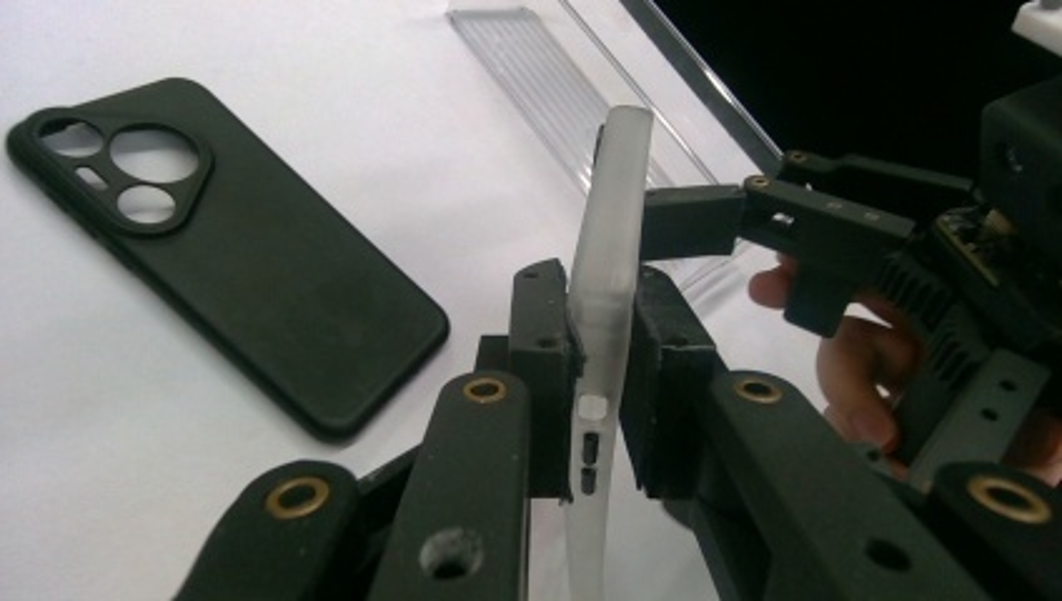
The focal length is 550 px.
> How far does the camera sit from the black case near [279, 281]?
Roughly 21.2 centimetres.
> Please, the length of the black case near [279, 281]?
Roughly 16.1 centimetres at its longest.
